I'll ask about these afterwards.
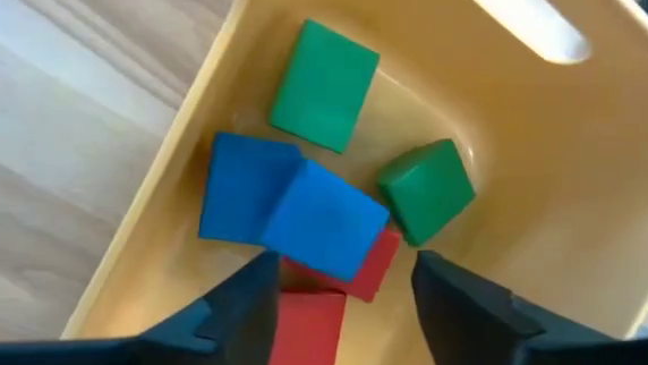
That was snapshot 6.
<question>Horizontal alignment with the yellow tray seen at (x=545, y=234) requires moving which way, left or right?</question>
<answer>right</answer>
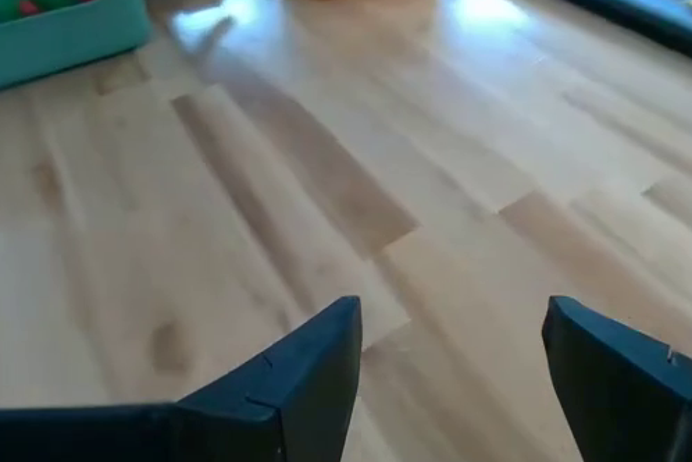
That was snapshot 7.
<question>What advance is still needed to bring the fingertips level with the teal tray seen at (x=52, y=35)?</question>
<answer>30.0 centimeters</answer>
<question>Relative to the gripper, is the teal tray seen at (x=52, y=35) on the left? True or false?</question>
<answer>true</answer>
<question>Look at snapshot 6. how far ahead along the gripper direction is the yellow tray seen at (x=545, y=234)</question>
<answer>2.4 centimeters</answer>
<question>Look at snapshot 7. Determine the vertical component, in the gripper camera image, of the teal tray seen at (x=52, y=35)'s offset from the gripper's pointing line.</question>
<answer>up: 8.0 centimeters</answer>
